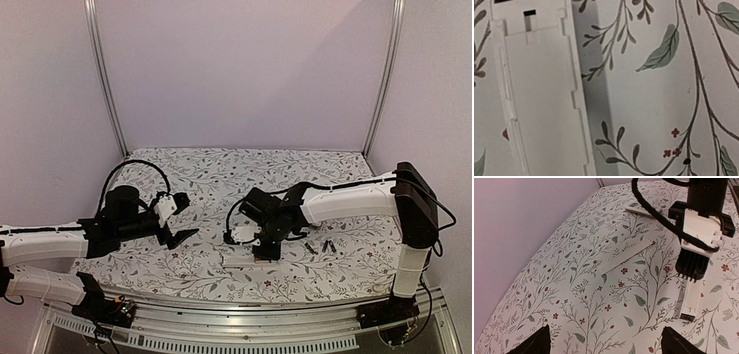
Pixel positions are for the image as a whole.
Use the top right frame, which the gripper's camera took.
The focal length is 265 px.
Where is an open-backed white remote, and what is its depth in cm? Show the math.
Pixel: (544, 143)
Endpoints: (511, 139), (588, 127)
Apparent size = √((588 - 511)² + (139 - 127)²) = 78 px
True size ≈ 2.8 cm
Depth = focal length · true size / apparent size = 265 · 2.8 / 78 = 9.5 cm
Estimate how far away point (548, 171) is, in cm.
9.1
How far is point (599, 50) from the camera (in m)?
0.11
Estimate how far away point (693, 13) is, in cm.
11.3
